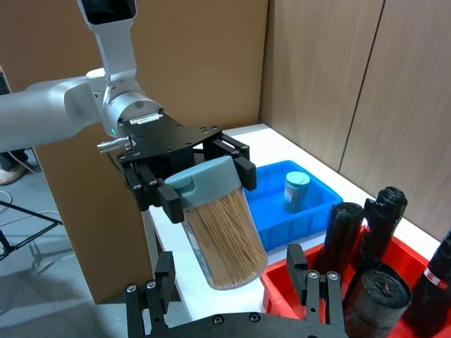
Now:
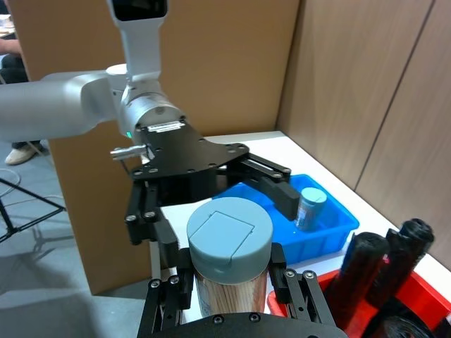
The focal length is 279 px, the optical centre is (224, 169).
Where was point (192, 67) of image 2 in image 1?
[171, 69]
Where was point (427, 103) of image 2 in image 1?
[394, 80]
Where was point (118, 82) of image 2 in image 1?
[98, 85]
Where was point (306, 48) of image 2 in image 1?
[279, 40]
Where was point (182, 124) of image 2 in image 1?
[160, 116]
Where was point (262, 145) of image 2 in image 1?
[246, 138]
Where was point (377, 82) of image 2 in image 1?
[347, 66]
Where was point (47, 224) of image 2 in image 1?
[44, 239]
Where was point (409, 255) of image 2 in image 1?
[386, 221]
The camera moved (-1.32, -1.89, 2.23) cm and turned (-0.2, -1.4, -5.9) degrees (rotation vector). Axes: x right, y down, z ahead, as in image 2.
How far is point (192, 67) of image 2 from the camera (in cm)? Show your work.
Match in image 1: (171, 69)
Lens distortion: small
Without the rotation = (171, 69) rotated by (0.2, 1.4, 5.9) degrees = (189, 64)
Shift in x = 189 - 192 = -3 px, too small to triangulate
Depth by eye ≈ 77.6 cm
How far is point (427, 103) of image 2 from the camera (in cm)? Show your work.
Match in image 1: (394, 80)
Lens distortion: small
Without the rotation = (394, 80) rotated by (0.2, 1.4, 5.9) degrees = (412, 96)
Shift in x = 412 - 427 = -15 px
Pixels from centre = 412 - 224 = 188 px
Depth = (focal length · move right - pixels from centre · move ahead) / shift = (279 · (-1.32) - 188 · 2.23) / (-15) = (-368.28 - 419.24) / (-15) = -787.52 / (-15) = 52.5 cm
